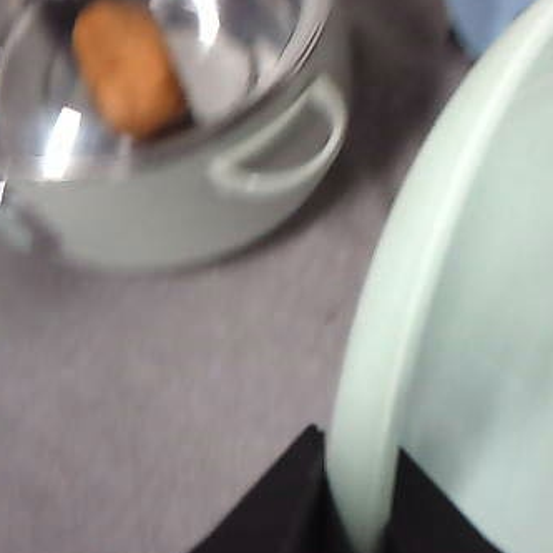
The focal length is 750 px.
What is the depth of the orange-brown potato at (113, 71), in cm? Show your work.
Physical span ≈ 4.8 cm
Edge pixels: (84, 82), (168, 51)
Span in the image = √((168 - 84)² + (82 - 51)²) = 90 px
Depth = focal length · physical span / span in the image = 750 · 4.8 / 90 = 40.0 cm
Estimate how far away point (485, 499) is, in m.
0.16
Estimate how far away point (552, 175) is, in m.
0.16
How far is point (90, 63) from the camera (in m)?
0.41
